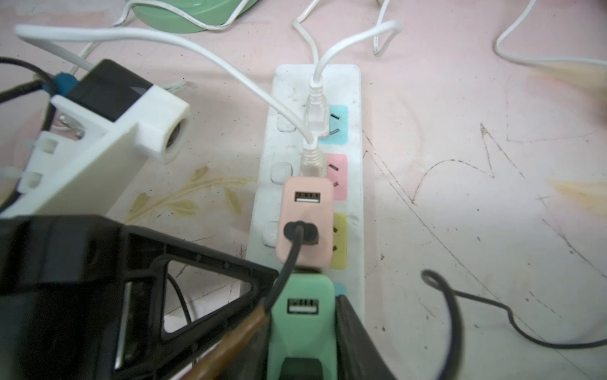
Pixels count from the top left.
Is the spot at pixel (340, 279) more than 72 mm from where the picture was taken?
Yes

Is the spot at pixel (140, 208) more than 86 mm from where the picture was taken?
Yes

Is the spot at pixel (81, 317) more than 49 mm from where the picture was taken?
Yes

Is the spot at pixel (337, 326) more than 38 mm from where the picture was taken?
Yes

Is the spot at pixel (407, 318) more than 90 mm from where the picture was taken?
Yes

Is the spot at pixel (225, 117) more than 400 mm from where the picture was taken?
No

